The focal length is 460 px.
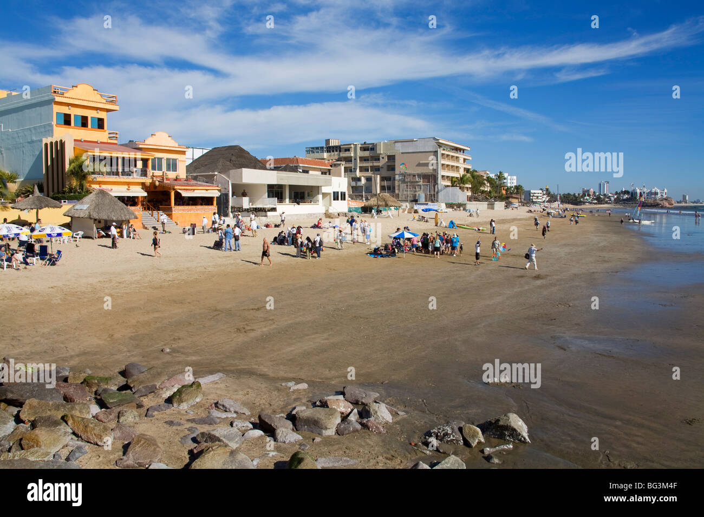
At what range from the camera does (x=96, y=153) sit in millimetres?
30766

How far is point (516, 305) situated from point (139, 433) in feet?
39.8

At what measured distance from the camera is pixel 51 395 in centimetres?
704

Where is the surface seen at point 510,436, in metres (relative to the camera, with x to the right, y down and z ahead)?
(2.22, 2.50, 6.39)

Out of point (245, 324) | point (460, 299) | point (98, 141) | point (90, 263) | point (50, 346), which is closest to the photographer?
point (50, 346)

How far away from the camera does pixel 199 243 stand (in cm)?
2592

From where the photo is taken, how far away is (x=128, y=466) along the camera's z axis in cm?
533

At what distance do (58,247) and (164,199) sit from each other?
1395 centimetres

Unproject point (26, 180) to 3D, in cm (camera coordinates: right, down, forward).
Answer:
(-2388, -575, 3350)

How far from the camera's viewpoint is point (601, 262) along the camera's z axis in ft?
86.0

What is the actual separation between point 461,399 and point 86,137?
37.4 metres

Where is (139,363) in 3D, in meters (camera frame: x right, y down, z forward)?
(-4.31, 2.13, 9.26)

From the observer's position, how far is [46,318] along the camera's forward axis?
11.9m

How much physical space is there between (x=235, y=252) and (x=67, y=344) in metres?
13.9

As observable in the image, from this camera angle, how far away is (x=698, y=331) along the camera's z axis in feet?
40.1

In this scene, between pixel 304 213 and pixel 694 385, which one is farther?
pixel 304 213

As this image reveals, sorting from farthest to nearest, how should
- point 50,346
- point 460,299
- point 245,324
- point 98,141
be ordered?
point 98,141, point 460,299, point 245,324, point 50,346

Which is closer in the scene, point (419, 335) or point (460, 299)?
point (419, 335)

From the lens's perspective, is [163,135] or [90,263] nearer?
[90,263]

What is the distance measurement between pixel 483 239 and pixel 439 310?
24.8 m

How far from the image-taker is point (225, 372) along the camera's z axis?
8.87 m

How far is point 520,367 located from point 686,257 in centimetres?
2634

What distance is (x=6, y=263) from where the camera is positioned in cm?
1705
